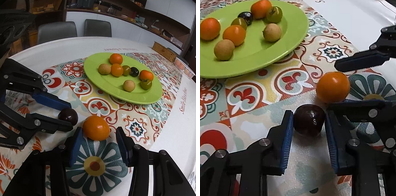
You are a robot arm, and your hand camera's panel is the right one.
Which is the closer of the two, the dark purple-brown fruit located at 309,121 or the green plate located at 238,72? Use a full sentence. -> Between the dark purple-brown fruit located at 309,121 and the green plate located at 238,72, the lens is nearest to the dark purple-brown fruit.
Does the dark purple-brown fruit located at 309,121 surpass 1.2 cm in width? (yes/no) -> yes
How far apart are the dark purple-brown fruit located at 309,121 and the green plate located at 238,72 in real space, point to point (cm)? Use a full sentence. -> A straight line from the dark purple-brown fruit located at 309,121 to the green plate located at 238,72 would be 9 cm long.
